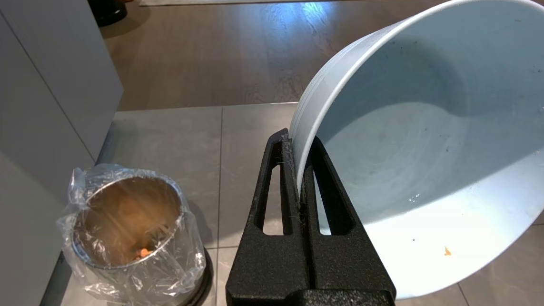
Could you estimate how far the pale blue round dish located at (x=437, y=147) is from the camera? 0.201 meters
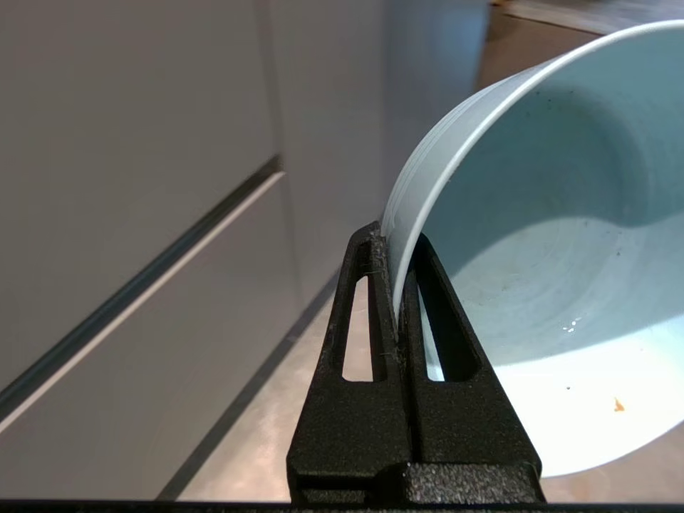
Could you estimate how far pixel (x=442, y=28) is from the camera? 0.886 meters
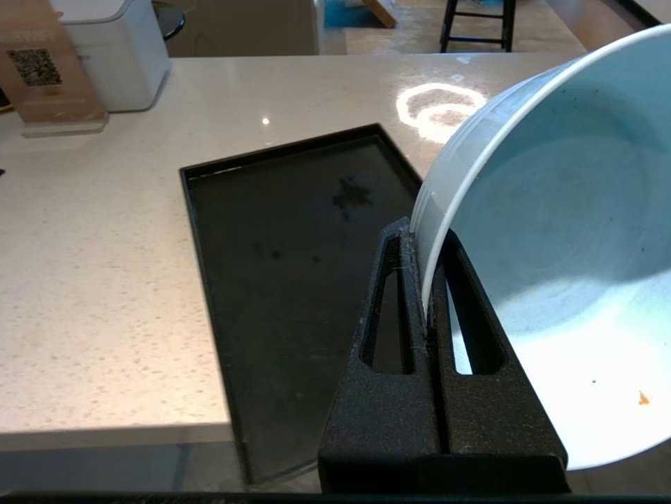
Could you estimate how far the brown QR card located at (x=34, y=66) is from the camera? 0.569 meters
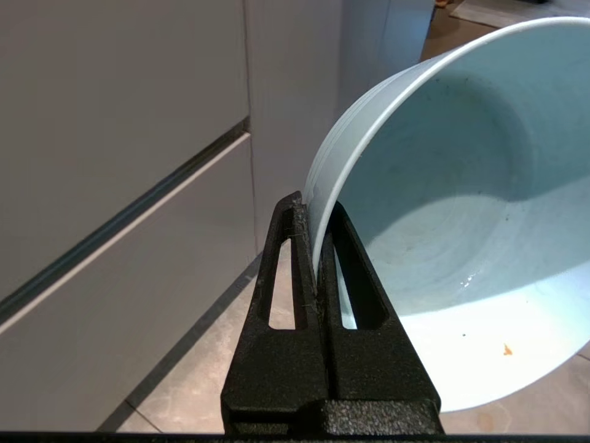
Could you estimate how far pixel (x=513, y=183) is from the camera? 0.206 meters
